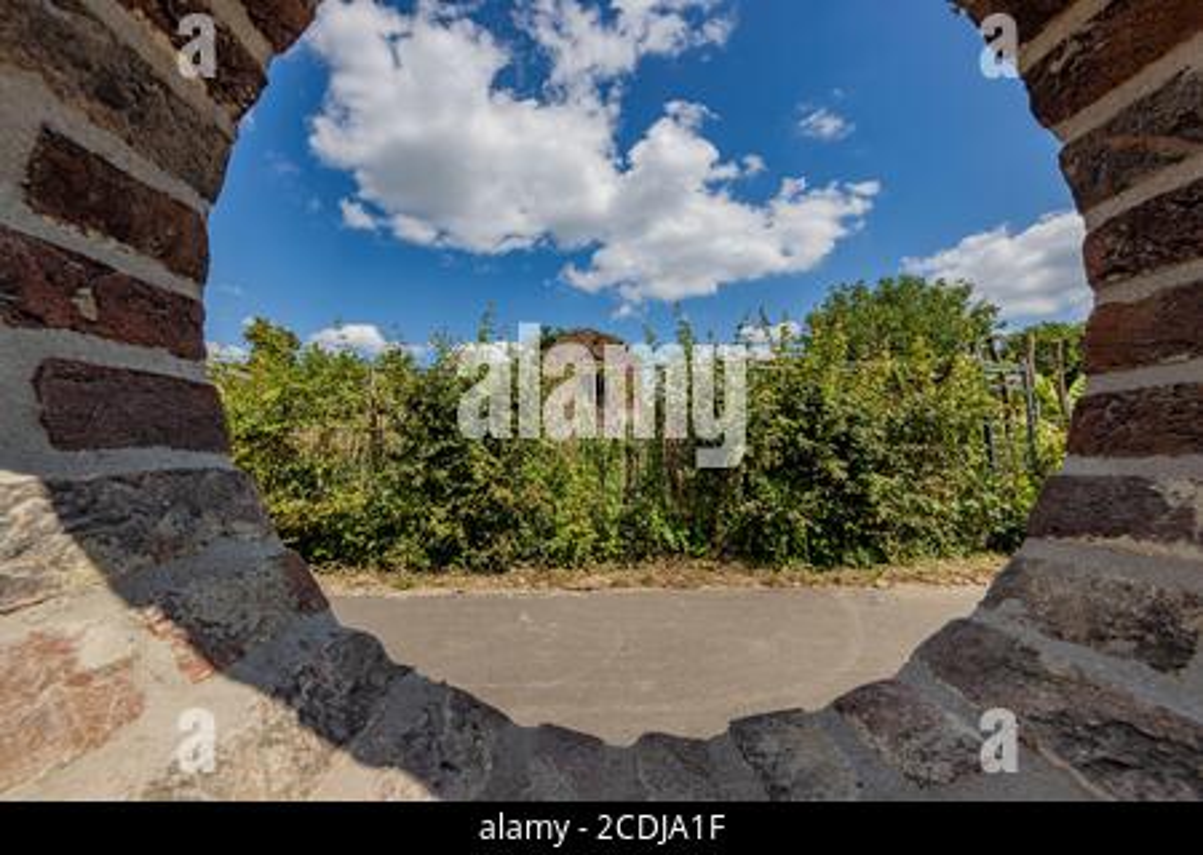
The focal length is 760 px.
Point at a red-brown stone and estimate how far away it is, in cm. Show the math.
Pixel: (126, 410)
Opposite edges: (38, 396), (223, 423)
Span in pixels = sqrt((223 - 38)^2 + (423 - 396)^2) = 187 px
Real span: about 11.0 cm
Depth = focal length * real span / span in pixels = 760 * 11.0 / 187 = 44.7 cm
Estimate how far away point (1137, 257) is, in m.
0.468
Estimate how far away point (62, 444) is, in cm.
42.4
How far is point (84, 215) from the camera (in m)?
0.433
